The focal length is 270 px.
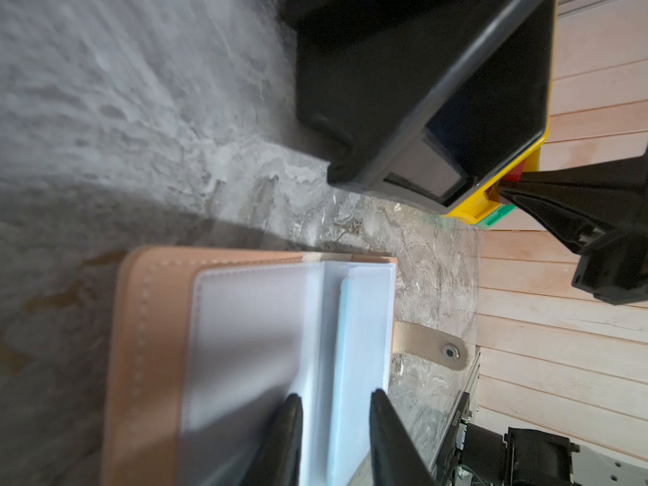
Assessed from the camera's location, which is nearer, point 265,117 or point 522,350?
point 265,117

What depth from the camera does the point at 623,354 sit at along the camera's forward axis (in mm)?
530

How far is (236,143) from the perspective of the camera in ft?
0.280

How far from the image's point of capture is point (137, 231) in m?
0.065

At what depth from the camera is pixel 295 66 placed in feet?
0.340

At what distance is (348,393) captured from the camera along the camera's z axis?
0.119 metres

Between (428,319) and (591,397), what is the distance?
61.2 centimetres

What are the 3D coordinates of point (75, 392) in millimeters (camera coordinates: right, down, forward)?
(-51, 29, 57)

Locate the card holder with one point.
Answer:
[156, 336]

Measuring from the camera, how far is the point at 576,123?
57.4 cm

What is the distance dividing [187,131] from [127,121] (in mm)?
13

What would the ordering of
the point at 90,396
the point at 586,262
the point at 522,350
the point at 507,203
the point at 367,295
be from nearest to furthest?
the point at 90,396 → the point at 367,295 → the point at 586,262 → the point at 507,203 → the point at 522,350

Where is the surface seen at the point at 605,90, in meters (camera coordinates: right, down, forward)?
(0.580, -0.294, 0.545)

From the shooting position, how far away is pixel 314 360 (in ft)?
0.348

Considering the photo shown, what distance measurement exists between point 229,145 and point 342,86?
42mm

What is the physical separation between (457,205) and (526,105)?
0.058m

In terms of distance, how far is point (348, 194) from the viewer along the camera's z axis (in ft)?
0.450

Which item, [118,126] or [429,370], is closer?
[118,126]
